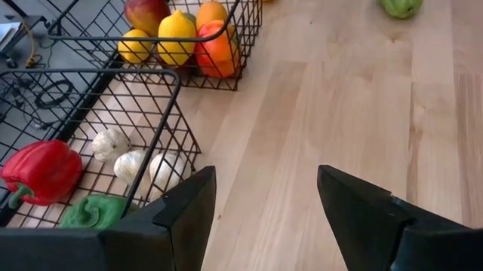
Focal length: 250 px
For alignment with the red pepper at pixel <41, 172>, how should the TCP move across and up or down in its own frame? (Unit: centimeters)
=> 26cm left, then 9cm down
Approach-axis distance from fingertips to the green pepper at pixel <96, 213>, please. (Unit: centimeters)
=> 10cm
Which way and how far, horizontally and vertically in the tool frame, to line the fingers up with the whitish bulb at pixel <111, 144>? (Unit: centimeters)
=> 19cm left, then 7cm down
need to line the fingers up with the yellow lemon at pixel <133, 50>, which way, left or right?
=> left
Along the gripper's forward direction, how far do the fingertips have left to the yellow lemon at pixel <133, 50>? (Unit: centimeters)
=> 35cm
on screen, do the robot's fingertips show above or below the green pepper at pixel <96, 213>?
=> above
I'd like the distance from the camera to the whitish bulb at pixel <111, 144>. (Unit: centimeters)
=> 33cm
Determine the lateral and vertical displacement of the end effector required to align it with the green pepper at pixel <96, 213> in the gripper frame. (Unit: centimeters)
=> 16cm left, then 10cm down
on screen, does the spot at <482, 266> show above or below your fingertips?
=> below
